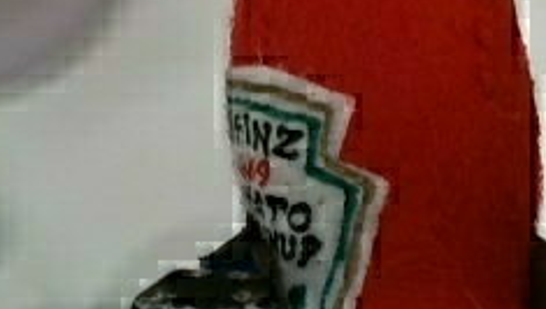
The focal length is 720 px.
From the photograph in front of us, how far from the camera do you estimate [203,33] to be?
1.289 ft

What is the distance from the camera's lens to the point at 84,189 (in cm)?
38.2

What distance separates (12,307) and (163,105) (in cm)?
13.1

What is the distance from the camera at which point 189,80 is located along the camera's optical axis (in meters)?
0.390

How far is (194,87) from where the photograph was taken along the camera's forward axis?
0.389 metres

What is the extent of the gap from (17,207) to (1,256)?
2.6 cm

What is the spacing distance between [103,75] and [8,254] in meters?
0.107

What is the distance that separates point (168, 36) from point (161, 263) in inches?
4.86

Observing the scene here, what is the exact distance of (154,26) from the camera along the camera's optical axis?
1.283ft

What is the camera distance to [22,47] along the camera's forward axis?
0.379 metres

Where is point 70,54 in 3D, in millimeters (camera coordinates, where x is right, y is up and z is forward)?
(-109, 54, 384)

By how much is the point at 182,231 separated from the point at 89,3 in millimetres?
133

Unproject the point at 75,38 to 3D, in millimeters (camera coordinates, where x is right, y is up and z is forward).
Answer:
(-107, 63, 384)

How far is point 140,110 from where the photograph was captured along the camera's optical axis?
0.387 metres

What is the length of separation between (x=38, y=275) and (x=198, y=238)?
0.282 feet

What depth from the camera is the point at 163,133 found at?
387 millimetres

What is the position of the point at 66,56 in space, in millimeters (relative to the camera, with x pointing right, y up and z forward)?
(-112, 53, 383)

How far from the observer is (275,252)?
0.459ft
